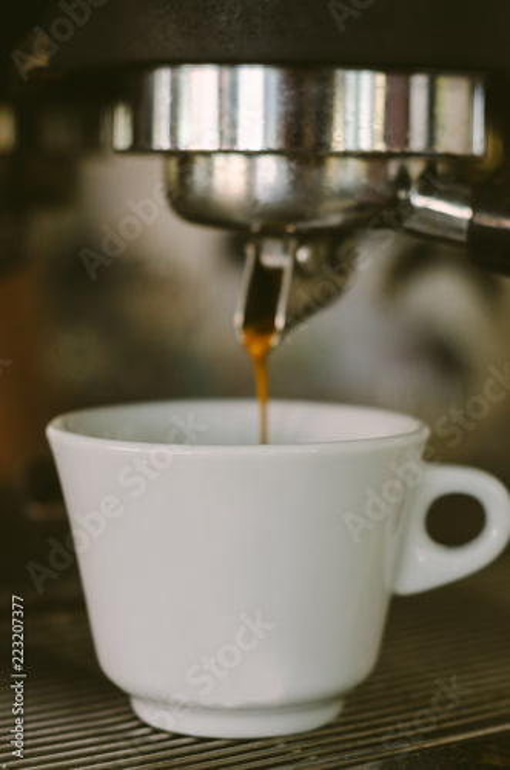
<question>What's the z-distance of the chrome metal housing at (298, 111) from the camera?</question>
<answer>Roughly 32.9 cm.</answer>
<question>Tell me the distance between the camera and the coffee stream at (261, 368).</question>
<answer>Roughly 37.3 cm.</answer>
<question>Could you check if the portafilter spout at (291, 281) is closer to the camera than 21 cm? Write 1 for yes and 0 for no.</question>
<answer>0</answer>
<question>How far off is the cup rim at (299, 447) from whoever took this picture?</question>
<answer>Roughly 32.8 cm.</answer>
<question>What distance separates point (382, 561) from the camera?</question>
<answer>Roughly 34.7 cm.</answer>
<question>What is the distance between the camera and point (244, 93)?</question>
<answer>Roughly 32.9 cm.</answer>
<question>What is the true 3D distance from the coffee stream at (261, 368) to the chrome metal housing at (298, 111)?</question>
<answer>Roughly 6.4 cm.</answer>
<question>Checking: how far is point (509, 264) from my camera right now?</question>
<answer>Roughly 34.6 cm.</answer>
